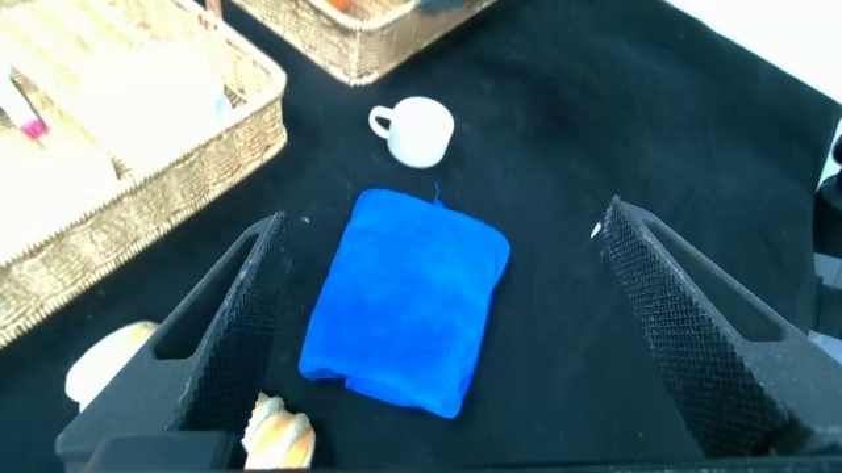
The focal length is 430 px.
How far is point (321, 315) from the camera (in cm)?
27.9
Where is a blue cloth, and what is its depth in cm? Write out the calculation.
Pixel: (409, 301)
Endpoints: (328, 277), (484, 324)
Size in the image = √((484 − 328)² + (324 − 277)²) = 163 px
Actual size ≈ 11.4 cm
Depth = focal length × actual size / size in the image = 430 × 11.4 / 163 = 30.1 cm
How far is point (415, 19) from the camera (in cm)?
43.4
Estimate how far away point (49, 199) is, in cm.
28.3
